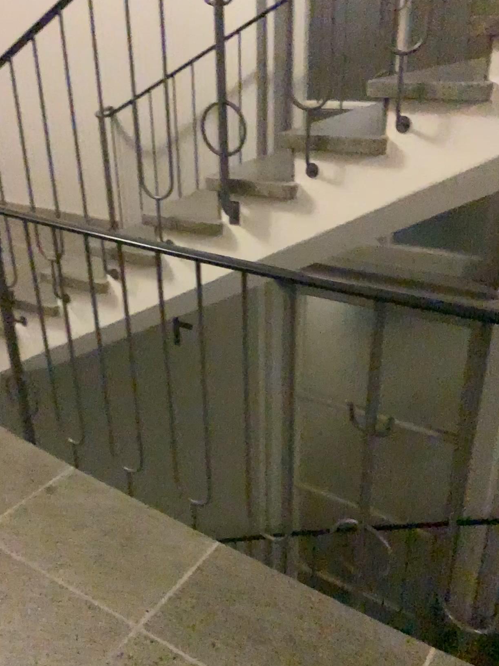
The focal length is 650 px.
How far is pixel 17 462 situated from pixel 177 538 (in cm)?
74

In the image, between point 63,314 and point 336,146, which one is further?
point 63,314

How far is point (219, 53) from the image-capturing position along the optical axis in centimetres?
283

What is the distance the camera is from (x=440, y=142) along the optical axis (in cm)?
196

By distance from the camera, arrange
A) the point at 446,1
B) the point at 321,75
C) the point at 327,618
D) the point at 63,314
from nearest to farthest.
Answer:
1. the point at 327,618
2. the point at 63,314
3. the point at 446,1
4. the point at 321,75

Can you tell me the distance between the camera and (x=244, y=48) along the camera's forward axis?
3.90m

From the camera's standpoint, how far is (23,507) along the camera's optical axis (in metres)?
2.14

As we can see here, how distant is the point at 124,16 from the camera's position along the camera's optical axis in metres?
2.64

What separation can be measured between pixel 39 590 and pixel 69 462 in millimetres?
607

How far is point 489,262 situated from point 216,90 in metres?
2.23

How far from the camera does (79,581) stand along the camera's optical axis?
72.8 inches

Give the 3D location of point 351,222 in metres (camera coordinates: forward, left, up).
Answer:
(2.23, -0.35, 0.37)

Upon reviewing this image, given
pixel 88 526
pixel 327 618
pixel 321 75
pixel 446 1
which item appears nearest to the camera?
pixel 327 618

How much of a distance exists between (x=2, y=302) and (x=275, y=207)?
3.41 ft

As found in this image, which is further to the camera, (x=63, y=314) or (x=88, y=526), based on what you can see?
(x=63, y=314)

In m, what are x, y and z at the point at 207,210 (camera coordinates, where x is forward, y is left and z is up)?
(2.66, 0.17, 0.50)

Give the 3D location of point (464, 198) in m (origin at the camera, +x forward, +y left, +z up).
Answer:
(2.18, -0.71, 0.44)

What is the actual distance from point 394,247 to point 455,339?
73 cm

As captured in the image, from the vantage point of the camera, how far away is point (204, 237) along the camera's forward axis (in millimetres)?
2473

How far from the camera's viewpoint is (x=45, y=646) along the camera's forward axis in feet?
5.42

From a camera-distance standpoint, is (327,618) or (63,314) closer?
(327,618)

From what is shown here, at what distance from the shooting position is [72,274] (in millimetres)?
2792

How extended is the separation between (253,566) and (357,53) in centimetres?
286
